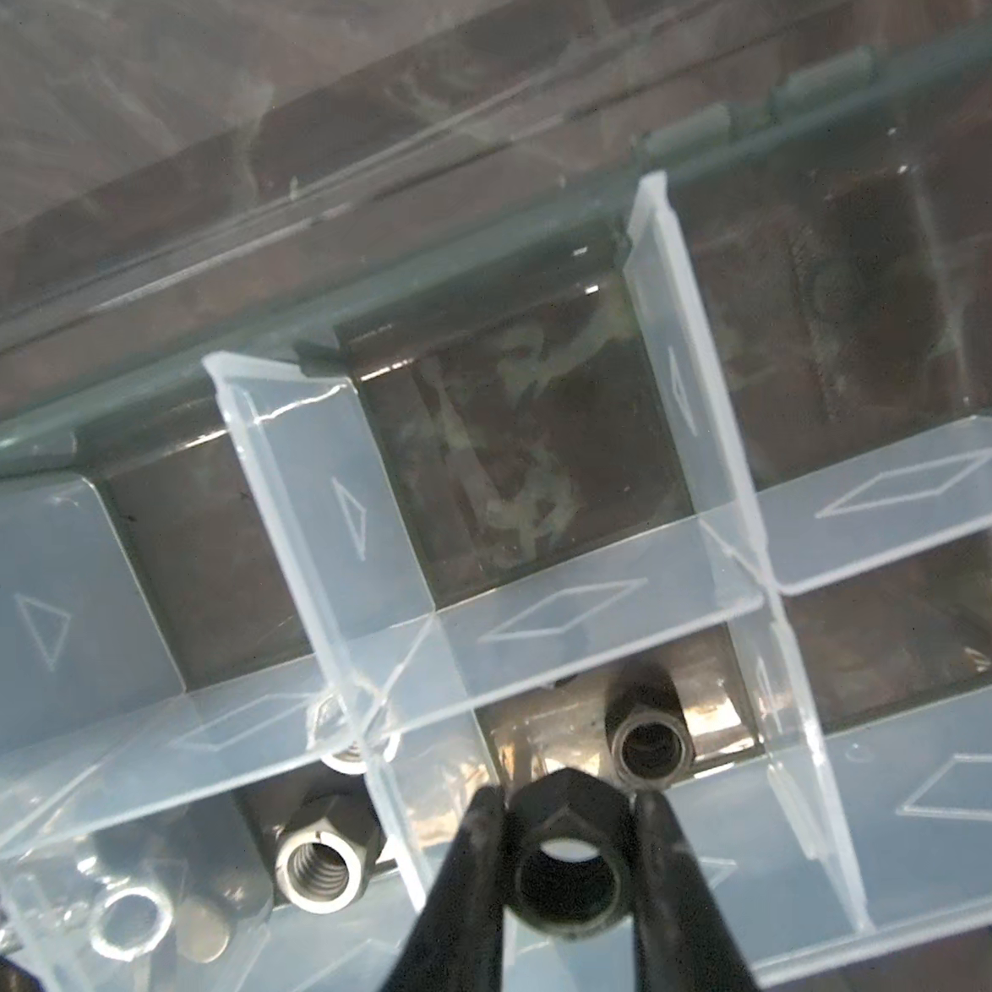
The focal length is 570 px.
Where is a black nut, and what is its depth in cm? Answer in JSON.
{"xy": [569, 825], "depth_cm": 8.5}
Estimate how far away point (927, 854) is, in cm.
11.1
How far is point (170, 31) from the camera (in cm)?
13.5
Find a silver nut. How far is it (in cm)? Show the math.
Pixel: (332, 838)
Edge pixels: (281, 834), (372, 867)
Apparent span = sqrt((372 - 281)^2 + (867 - 834)^2) = 97 px
Physical span: about 2.5 cm
Depth = focal length * physical span / apparent span = 570 * 2.5 / 97 = 14.7 cm
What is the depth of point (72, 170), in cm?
13.9
